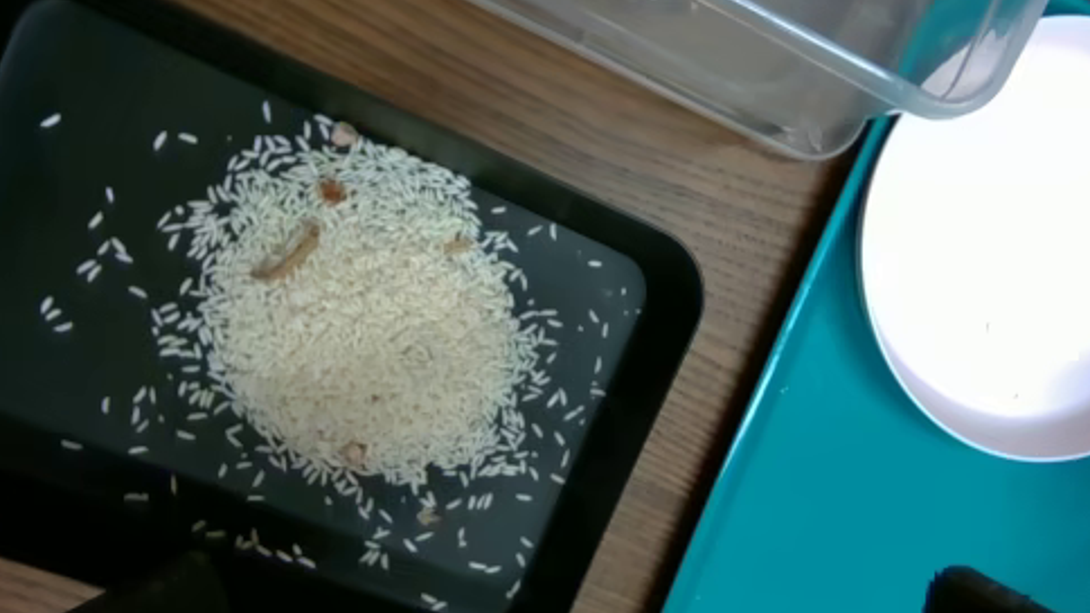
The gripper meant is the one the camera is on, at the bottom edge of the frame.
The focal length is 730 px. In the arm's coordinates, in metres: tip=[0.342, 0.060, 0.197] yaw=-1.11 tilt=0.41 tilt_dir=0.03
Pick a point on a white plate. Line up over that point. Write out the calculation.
White plate: at (1057, 231)
Spot straight below the gripper: (486, 376)
Gap right in the picture ≈ 0.253 m
Gap up in the picture ≈ 0.061 m
Picture right, in the arm's axes = (cos(yaw), sin(yaw)) = (cos(-1.11), sin(-1.11)) = (0.445, -0.896)
Picture up, in the arm's axes = (-sin(yaw), cos(yaw)) = (0.896, 0.445)
Move = gap right * picture right + gap up * picture up = 0.253 * (0.445, -0.896) + 0.061 * (0.896, 0.445) = (0.167, -0.200) m
Target = tip + move = (0.342, 0.060) + (0.167, -0.200) = (0.509, -0.140) m
Length of the move = sqrt(0.167^2 + (-0.200)^2) = 0.261 m
Lined up before the move (within 0.02 m)? 0.261 >= 0.02, so no
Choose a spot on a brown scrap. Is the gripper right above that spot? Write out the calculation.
Brown scrap: at (275, 267)
Spot straight below the gripper: (486, 376)
Gap right in the picture ≈ -0.077 m
Gap up in the picture ≈ 0.041 m
Picture right, in the arm's axes = (cos(yaw), sin(yaw)) = (cos(-1.11), sin(-1.11)) = (0.445, -0.896)
Picture up, in the arm's axes = (-sin(yaw), cos(yaw)) = (0.896, 0.445)
Move = gap right * picture right + gap up * picture up = -0.077 * (0.445, -0.896) + 0.041 * (0.896, 0.445) = (0.002, 0.087) m
Target = tip + move = (0.342, 0.060) + (0.002, 0.087) = (0.344, 0.147) m
Length of the move = sqrt(0.002^2 + 0.087^2) = 0.087 m
Lined up (within 0.02 m)? 0.087 >= 0.02, so no
